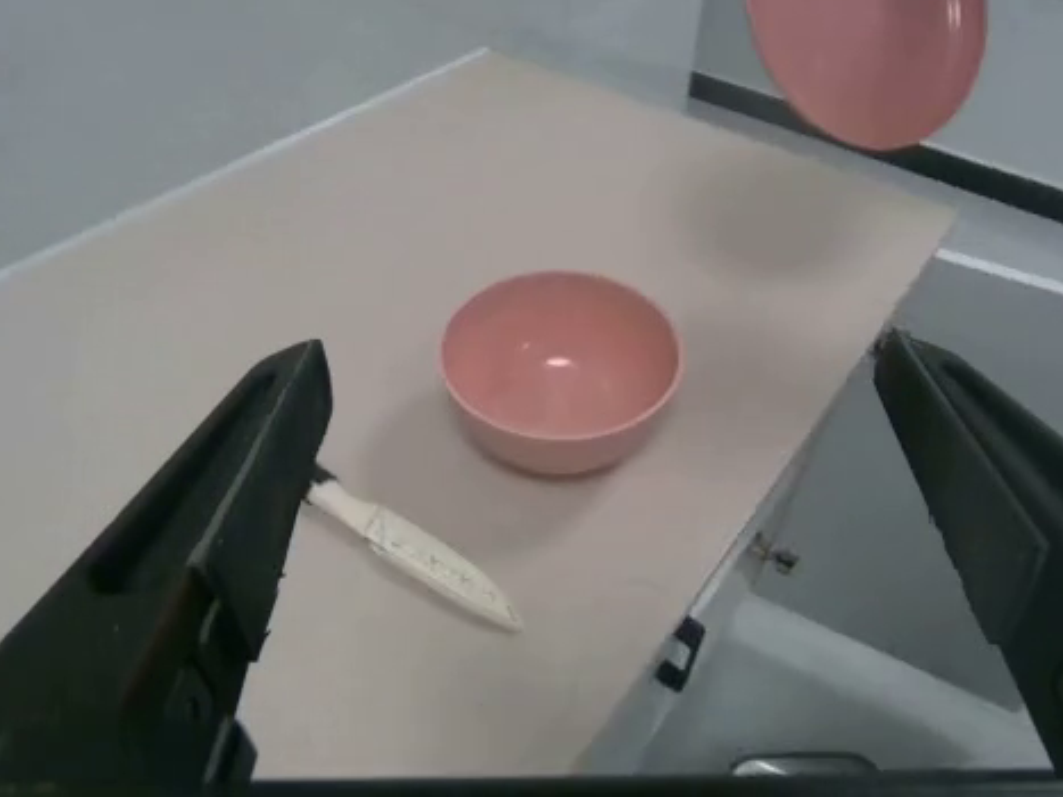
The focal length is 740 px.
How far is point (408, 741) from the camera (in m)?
0.35
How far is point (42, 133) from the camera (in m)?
0.57
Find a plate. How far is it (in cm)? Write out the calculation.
Location: (863, 60)
Edge pixels: (763, 63), (979, 63)
Size in the image = 979 - 763 = 216 px
Actual size ≈ 12.4 cm
Depth = focal length × actual size / size in the image = 740 × 12.4 / 216 = 42.5 cm
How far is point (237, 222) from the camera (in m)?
0.68
